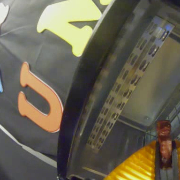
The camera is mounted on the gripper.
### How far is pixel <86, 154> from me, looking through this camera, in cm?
23 centimetres

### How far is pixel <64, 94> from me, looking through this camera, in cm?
58 centimetres

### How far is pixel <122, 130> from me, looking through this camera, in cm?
31 centimetres

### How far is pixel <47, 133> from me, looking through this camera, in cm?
71 centimetres

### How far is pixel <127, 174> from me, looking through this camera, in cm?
8 centimetres

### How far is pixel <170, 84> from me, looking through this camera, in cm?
26 centimetres

